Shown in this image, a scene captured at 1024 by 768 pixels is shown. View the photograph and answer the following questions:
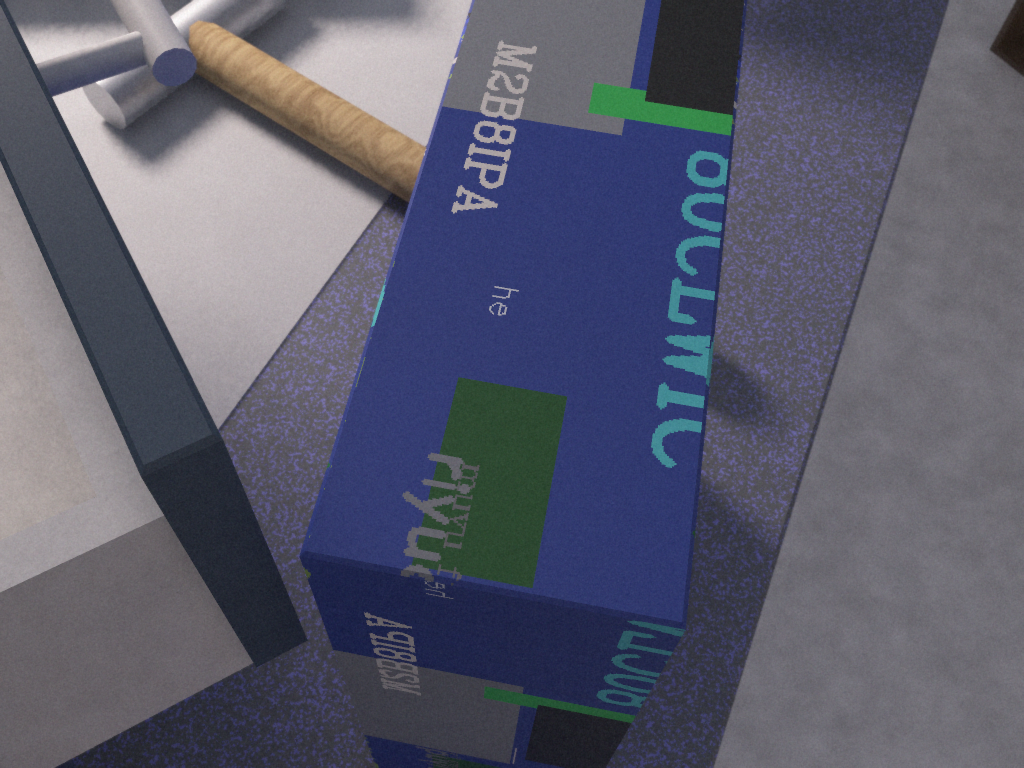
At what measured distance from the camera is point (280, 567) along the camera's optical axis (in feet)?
1.23

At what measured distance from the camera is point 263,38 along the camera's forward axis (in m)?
0.52

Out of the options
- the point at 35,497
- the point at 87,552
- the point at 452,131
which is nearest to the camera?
the point at 87,552

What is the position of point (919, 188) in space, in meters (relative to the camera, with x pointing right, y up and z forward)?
(0.694, 0.333, 1.759)

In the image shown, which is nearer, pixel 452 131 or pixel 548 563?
pixel 548 563

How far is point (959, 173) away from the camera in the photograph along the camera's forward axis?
5.842 feet

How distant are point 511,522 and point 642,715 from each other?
213 millimetres

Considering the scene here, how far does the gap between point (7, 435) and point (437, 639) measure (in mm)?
128

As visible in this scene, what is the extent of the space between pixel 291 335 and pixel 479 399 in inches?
10.46

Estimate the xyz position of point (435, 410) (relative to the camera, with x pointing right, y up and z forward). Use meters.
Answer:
(-0.013, -0.004, 0.174)

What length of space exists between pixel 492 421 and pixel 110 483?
0.06 m

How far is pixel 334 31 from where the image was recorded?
0.52 m

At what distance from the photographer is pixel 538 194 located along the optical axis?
0.20 metres

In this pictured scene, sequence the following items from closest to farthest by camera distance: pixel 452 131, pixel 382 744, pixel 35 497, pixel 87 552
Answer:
pixel 87 552, pixel 452 131, pixel 35 497, pixel 382 744

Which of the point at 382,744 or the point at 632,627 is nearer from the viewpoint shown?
the point at 632,627

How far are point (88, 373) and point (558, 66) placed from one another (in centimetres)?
11.4

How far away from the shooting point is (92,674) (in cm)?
18.7

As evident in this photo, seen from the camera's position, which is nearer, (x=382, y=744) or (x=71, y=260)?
(x=71, y=260)

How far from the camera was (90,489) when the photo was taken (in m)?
0.24

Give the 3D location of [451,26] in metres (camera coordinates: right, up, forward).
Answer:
(-0.031, 0.182, 0.527)

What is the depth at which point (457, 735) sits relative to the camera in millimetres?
246

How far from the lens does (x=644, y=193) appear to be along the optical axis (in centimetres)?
20.2

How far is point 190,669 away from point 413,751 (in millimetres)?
83
